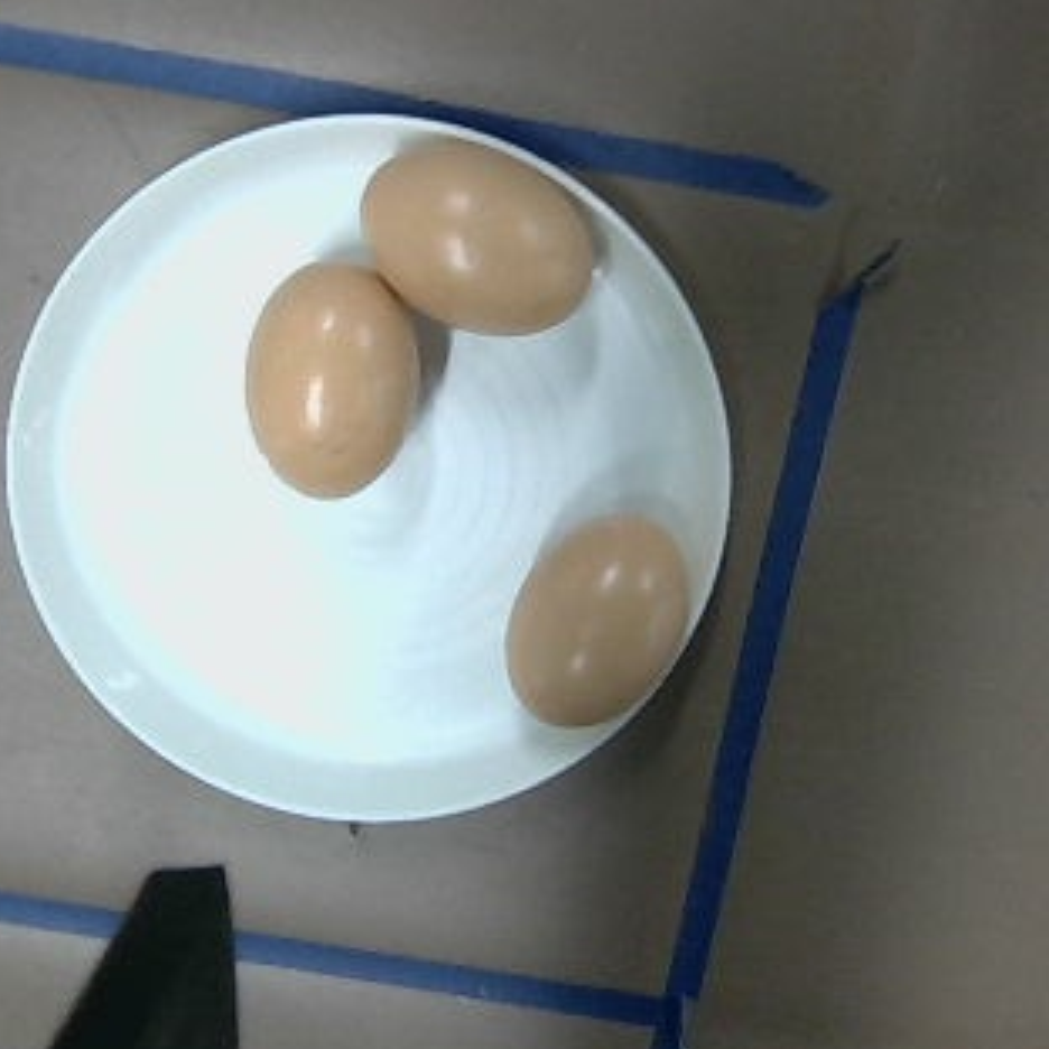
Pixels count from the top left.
How broad is the tan egg at <600, 603> in centimeters? Roughly is fine.
=> 4 cm
Estimate the true distance between the tan egg at <600, 603> and the brown egg at <475, 233>. Measure in centimeters. Roughly is fine.
=> 10 cm
Let me know whether the white plate at <304, 650> exceeds 10 cm in width.
=> Yes
Please report the distance between the lens and the brown egg at <475, 233>. Measure in centimeters. Roughly is fine.
=> 36 cm
How wide does the hand have to open to take the brown egg at <475, 233> in centimeters? Roughly is fine.
=> 5 cm
Say the depth of the tan egg at <600, 603>. Measure in centimeters. Roughly is fine.
=> 38 cm
